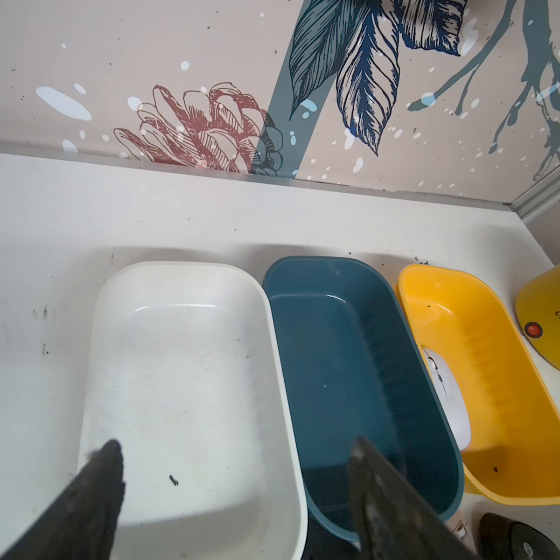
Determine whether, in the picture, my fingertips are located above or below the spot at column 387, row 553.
The fingertips appear above the spot at column 387, row 553 in the picture.
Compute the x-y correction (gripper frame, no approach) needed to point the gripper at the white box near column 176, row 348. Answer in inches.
Move the gripper 2.4 inches left and 5.1 inches down.
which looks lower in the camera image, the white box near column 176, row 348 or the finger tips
In the camera image, the finger tips appear lower than the white box near column 176, row 348.
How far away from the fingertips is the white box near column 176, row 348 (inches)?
About 9.8 inches from the white box near column 176, row 348.
